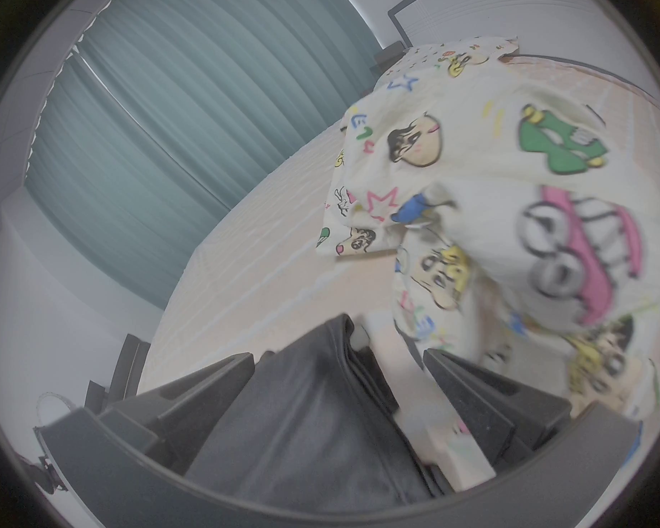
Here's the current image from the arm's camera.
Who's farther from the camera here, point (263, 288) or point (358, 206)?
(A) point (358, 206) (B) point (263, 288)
B

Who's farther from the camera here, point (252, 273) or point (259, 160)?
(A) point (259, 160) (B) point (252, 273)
A

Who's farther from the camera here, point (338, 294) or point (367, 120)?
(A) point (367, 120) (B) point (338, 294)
B

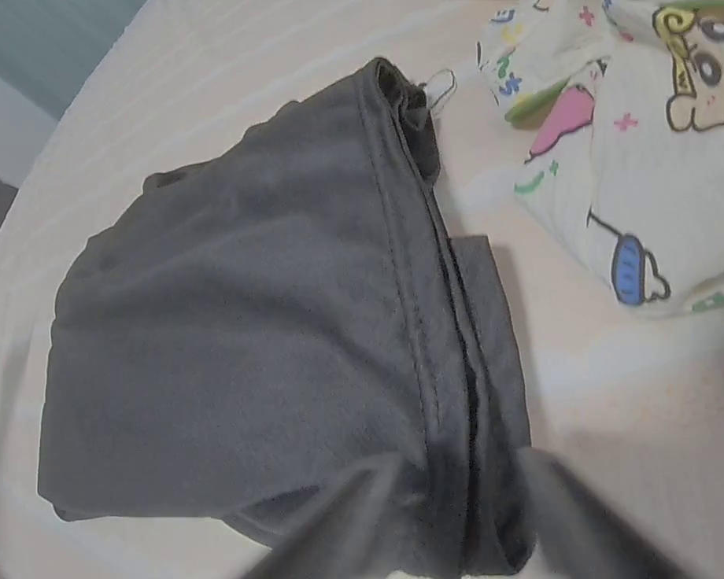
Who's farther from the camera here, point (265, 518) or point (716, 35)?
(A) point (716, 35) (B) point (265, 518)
B

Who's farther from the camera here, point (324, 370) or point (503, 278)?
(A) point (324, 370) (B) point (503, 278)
A

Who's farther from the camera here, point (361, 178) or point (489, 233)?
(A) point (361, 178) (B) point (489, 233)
A

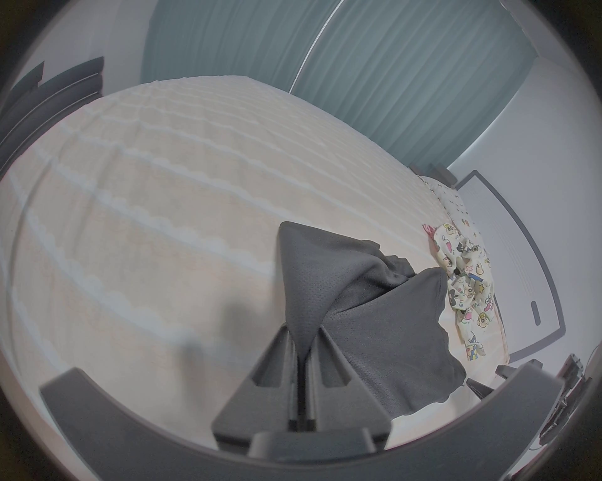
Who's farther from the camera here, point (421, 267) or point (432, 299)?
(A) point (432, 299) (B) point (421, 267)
B

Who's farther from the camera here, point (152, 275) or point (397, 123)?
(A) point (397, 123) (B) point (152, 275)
A

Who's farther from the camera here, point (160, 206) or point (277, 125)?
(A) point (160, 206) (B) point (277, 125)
B

